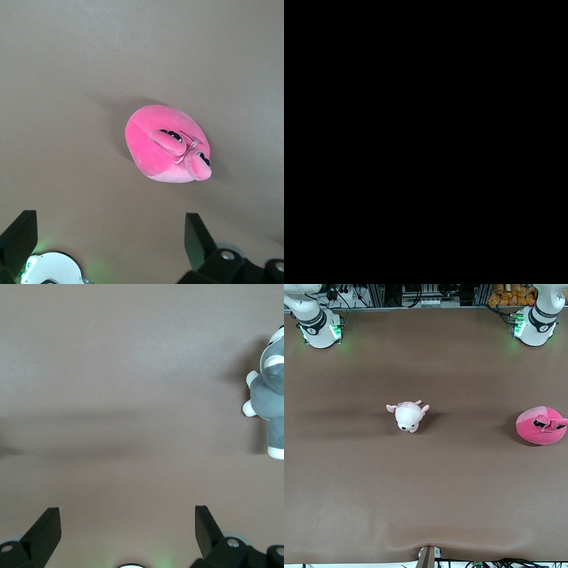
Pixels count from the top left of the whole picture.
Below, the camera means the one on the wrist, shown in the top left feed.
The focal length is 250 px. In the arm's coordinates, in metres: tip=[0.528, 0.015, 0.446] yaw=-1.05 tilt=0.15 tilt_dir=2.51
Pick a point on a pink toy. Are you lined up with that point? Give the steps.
Pink toy: pixel (167, 143)
Going straight down, the gripper lands at: (144, 141)
Error right in the picture ≈ 0.040 m
Error up in the picture ≈ 0.008 m
Picture right, in the arm's axes = (cos(yaw), sin(yaw)) = (cos(-1.05), sin(-1.05)) = (0.498, -0.867)
Picture up, in the arm's axes = (-sin(yaw), cos(yaw)) = (0.867, 0.498)
Move = error right × picture right + error up × picture up = 0.040 × (0.498, -0.867) + 0.008 × (0.867, 0.498) = (0.027, -0.031) m
New position = tip + move = (0.528, 0.015) + (0.027, -0.031) = (0.555, -0.016) m
Distance to move = √(0.027² + (-0.031)²) = 0.041 m
Lined up (within 0.02 m)? 0.041 ≥ 0.02, so no
